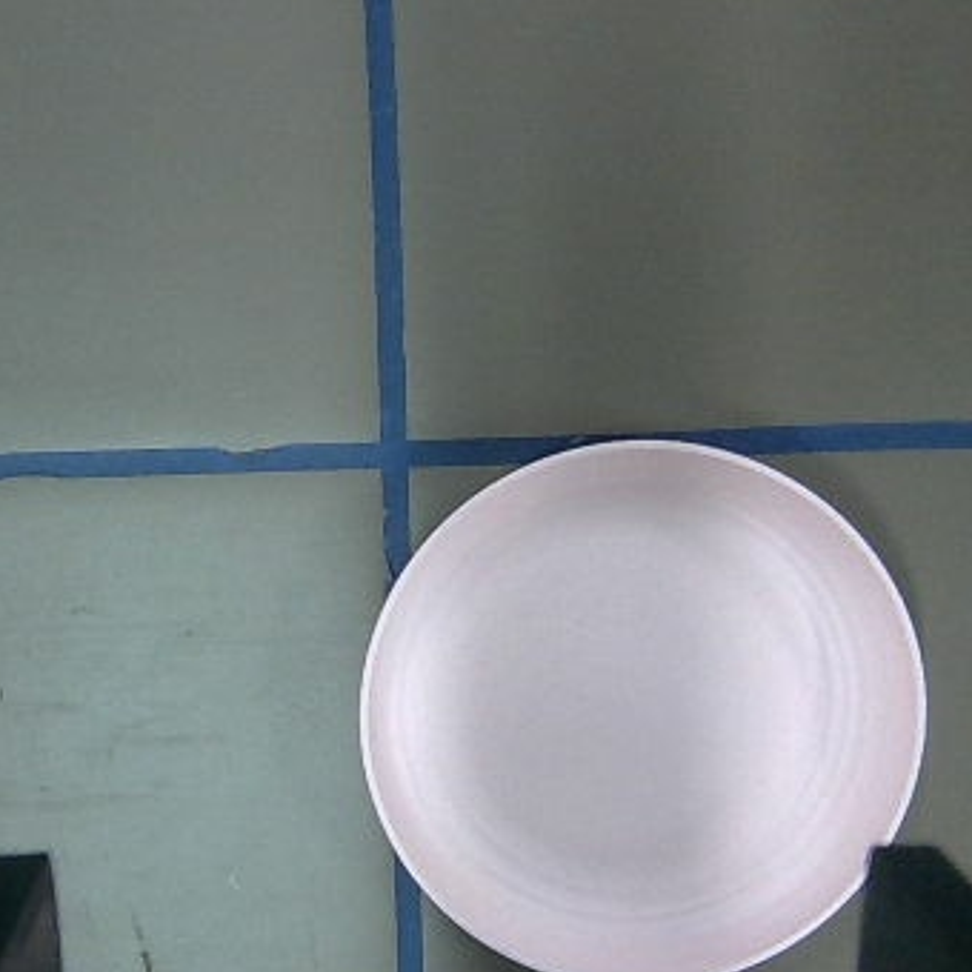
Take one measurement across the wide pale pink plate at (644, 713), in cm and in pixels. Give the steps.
True size: about 19.9 cm
Edges: (487, 944), (795, 483)
Apparent size = sqrt((795 - 487)^2 + (944 - 483)^2) = 554 px
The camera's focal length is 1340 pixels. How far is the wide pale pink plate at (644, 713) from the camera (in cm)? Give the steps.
Distance = focal length * true size / apparent size = 1340 * 19.9 / 554 = 48.1 cm
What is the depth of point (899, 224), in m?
0.470
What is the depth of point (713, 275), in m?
0.475
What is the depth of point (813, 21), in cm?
46.0
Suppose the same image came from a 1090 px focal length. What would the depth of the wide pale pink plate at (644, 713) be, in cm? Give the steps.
Distance = focal length * true size / apparent size = 1090 * 19.9 / 554 = 39.2 cm
